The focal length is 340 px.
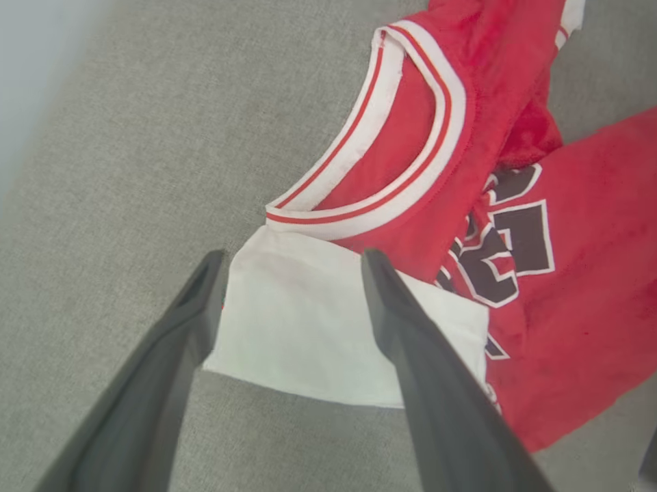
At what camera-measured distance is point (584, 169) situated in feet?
0.583

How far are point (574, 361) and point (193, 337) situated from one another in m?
0.220

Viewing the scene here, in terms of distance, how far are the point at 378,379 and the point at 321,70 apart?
197mm

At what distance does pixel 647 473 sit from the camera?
0.203m

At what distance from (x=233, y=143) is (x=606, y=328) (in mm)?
258

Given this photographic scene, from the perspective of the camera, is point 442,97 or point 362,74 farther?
point 362,74

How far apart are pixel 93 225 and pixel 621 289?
33.6 cm

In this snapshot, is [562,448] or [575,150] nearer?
[575,150]

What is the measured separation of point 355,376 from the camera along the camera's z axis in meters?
0.170

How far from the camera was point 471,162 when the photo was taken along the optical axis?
17.6 centimetres

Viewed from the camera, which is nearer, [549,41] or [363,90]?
[549,41]

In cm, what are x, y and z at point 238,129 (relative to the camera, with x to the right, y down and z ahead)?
(-6.2, -8.1, 22.4)

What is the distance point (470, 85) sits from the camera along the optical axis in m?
0.188

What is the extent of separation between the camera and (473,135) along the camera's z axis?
0.586 feet

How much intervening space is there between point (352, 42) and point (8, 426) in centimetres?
36.7

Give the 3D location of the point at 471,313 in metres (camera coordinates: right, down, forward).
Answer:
(0.068, 0.032, 0.165)

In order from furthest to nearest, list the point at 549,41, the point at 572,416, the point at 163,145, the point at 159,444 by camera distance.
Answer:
the point at 163,145, the point at 572,416, the point at 549,41, the point at 159,444

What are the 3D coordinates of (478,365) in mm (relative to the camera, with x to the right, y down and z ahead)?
(71, 57, 165)

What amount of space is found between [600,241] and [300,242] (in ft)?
0.535

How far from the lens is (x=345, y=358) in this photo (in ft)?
0.567

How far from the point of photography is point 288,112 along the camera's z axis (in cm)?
22.3

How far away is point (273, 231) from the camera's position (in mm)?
202

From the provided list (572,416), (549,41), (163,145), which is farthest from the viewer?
(163,145)
